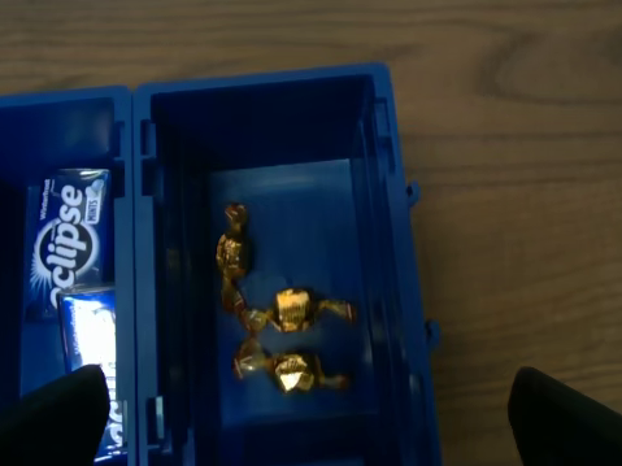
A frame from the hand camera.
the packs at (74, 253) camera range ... 20 cm.
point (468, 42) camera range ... 27 cm.
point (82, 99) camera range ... 16 cm.
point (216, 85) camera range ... 17 cm.
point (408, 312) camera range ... 14 cm.
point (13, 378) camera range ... 21 cm.
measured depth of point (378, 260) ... 18 cm.
